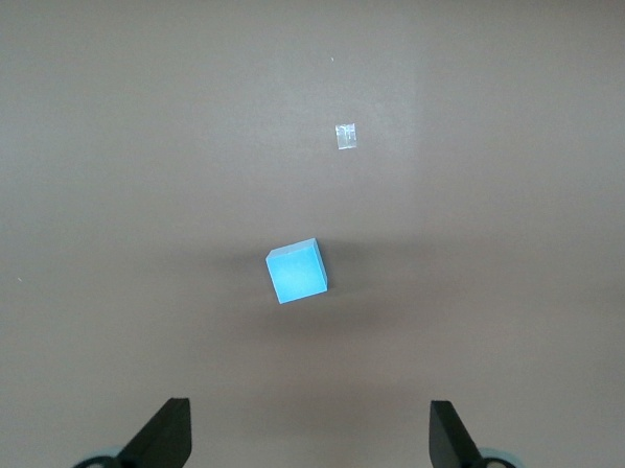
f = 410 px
remaining stroke from fingertips to the blue block at (296, 266)	0.329 metres
Vertical direction from the gripper's centerline to the blue block at (296, 266) in wrist view	up
the blue block at (296, 266) horizontal side vs hand	left
